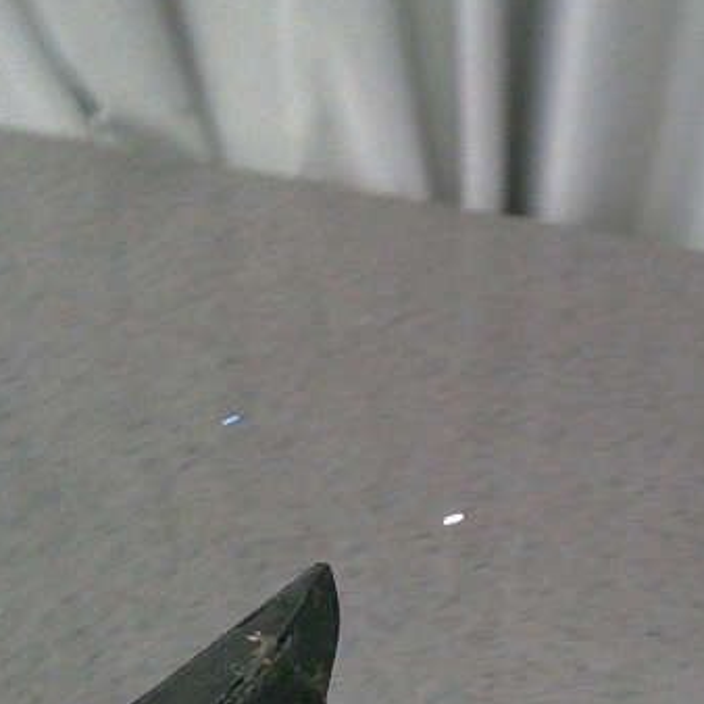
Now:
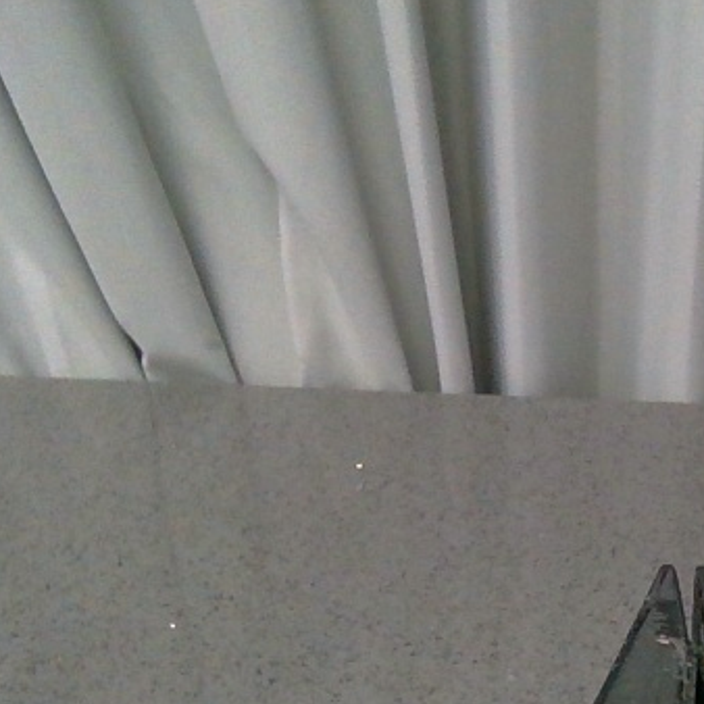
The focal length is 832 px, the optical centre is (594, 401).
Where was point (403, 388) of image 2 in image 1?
[419, 195]
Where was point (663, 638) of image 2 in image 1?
on the gripper
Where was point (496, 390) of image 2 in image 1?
[529, 214]
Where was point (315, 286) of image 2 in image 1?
[321, 53]
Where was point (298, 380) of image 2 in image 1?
[292, 167]
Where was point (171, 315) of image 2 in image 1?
[134, 64]
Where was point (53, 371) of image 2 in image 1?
out of view
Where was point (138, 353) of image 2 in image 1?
[91, 106]
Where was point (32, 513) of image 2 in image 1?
out of view
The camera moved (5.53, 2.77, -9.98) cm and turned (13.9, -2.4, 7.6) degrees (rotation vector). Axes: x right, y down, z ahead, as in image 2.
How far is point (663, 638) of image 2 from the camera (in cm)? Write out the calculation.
Match in image 1: it moves with the camera, so can't triangulate
Depth ~ 8.3 cm
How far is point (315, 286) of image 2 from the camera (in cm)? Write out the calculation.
Match in image 1: (321, 53)
Lens distortion: small
Corrected for the turn = (321, 53) rotated by (-13.9, 2.4, -7.6) degrees = (347, 308)
Parallax in x = 347 - 315 = 32 px
Pixels from centre = 347 - 594 = -247 px
Depth = (focal length * move right - pixels from centre * move ahead) / parallax = (832 * 5.53 - (-247) * (-9.98)) / 32 = (4600.96 - 2465.06) / 32 = 2135.9 / 32 = 66.7 cm
